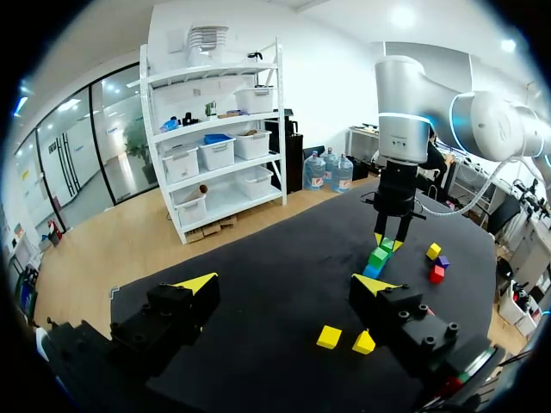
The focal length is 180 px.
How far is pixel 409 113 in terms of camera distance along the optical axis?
201 mm

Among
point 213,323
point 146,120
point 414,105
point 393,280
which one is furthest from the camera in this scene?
point 146,120

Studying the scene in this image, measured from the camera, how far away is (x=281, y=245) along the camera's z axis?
17.48 inches

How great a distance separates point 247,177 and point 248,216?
1.267 feet

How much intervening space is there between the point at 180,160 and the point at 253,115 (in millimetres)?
669

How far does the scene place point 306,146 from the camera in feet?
7.65

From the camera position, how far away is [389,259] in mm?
383

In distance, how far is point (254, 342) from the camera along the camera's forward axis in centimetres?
24.3

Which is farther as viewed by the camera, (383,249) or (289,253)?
(289,253)

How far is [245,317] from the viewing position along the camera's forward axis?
0.28 m

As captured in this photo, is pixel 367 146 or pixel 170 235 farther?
pixel 367 146

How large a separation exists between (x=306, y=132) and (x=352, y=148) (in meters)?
0.98

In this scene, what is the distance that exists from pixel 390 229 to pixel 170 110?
1.84 m

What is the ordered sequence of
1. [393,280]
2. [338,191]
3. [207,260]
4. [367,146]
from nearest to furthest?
[393,280]
[207,260]
[338,191]
[367,146]

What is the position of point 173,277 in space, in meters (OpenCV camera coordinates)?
(-0.256, 0.156, 0.345)

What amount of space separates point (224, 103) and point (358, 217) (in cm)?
167.1

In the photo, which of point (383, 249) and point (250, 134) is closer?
point (383, 249)

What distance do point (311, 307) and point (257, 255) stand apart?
0.18 meters

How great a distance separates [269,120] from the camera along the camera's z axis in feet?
5.59

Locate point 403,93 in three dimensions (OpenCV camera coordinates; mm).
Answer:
(186, -182, 192)

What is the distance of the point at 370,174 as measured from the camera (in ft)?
8.02

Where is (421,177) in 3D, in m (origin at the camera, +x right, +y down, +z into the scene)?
(1.235, -0.293, 1.265)

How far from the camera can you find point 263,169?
1.80 meters
